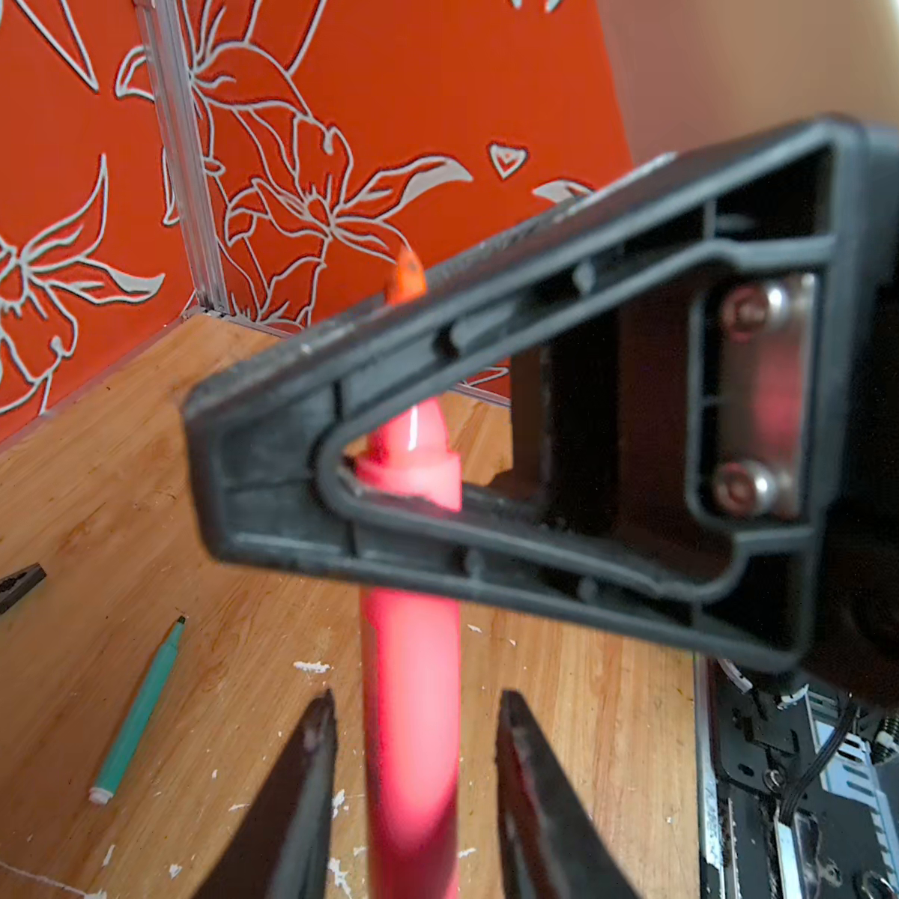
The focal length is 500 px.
Which way the green marker pen at pixel (139, 702) moves to reach the pink-red marker pen at pixel (411, 662), left or right in the image: right.
The vertical direction in the image that takes the gripper toward the pink-red marker pen at pixel (411, 662) is up.
the pink-red marker pen at pixel (411, 662) is the destination; in depth from the camera, the green marker pen at pixel (139, 702) goes closer
